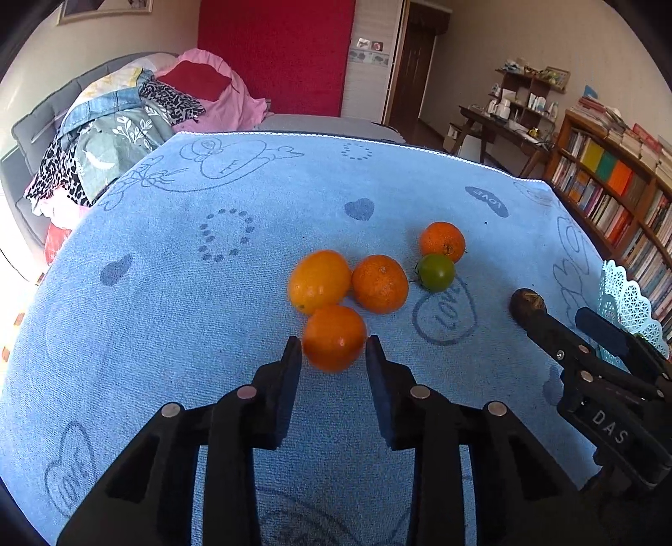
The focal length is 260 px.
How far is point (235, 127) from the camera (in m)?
1.208
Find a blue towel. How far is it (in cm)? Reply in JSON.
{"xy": [162, 302], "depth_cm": 15.3}
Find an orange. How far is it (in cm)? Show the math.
Position in the image: (334, 334)
Edges: (321, 369), (345, 307)
Size in pixels = √((345 - 321)² + (369 - 307)²) = 66 px
Real size ≈ 3.4 cm
Depth = focal length · real size / size in pixels = 260 · 3.4 / 66 = 13.4 cm
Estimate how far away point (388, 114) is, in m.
2.802
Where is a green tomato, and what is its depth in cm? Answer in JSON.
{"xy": [435, 270], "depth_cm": 17.9}
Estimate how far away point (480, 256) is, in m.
0.231
